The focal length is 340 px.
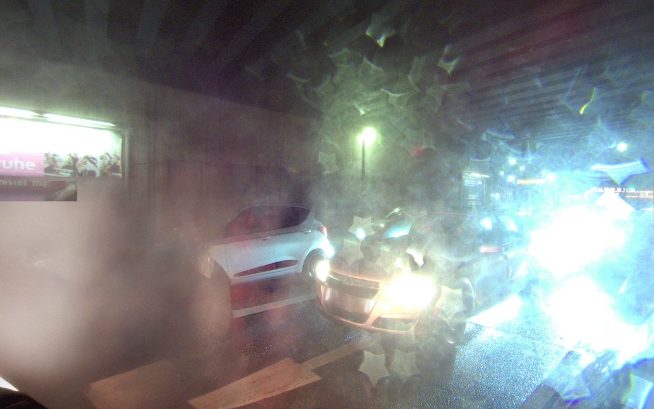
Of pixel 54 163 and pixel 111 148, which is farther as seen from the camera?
pixel 111 148

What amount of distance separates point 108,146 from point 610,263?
44.2 feet

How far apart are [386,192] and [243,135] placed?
8.65m

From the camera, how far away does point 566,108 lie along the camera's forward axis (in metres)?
14.4

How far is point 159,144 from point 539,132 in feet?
63.6

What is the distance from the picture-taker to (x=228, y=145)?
39.0 feet

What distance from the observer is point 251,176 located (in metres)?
12.5

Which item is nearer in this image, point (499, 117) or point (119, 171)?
point (119, 171)

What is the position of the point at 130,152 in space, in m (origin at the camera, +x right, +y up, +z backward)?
(-5.58, 1.35, -9.81)

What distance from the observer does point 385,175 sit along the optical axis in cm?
1782

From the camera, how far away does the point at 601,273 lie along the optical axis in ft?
23.9

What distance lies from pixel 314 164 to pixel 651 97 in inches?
496

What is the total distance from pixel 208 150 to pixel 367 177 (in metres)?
8.20

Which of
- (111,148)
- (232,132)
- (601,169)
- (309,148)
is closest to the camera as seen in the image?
(111,148)

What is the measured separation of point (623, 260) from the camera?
343 inches

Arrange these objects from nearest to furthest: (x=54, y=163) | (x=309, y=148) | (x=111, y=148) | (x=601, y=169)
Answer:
(x=54, y=163) → (x=111, y=148) → (x=309, y=148) → (x=601, y=169)

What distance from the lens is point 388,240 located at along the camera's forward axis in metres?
4.51

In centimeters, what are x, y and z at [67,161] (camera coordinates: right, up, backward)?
(-662, 98, -878)

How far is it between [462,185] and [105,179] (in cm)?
2123

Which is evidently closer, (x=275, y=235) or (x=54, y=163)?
(x=275, y=235)

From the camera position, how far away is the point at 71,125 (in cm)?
881

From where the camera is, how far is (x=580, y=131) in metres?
18.3

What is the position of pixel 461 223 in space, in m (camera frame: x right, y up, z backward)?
(1.92, -0.30, -4.67)
